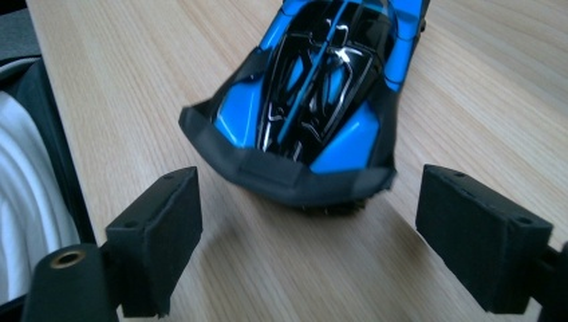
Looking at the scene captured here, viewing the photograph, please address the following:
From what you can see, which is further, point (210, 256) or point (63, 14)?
point (63, 14)

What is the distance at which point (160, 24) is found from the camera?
177 millimetres

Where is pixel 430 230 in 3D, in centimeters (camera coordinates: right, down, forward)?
(4.2, 2.0, 8.3)

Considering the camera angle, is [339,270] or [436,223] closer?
[436,223]

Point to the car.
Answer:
(315, 86)

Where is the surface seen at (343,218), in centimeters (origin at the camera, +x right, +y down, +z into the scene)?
(2.3, 2.2, 11.0)

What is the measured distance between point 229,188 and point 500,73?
0.140 metres

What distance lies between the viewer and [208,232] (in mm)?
110

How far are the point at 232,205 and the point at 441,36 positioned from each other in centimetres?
14.1

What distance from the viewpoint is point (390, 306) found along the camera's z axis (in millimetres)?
95

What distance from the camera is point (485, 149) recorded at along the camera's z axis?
0.121 meters

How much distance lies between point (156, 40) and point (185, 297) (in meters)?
0.141

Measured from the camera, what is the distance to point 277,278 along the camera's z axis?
0.101 meters

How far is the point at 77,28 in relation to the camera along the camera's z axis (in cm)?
17.8

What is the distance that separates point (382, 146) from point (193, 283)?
80 mm

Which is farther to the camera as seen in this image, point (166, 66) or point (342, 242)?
point (166, 66)

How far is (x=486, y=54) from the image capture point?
0.148 meters

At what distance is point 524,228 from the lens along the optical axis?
0.184 ft
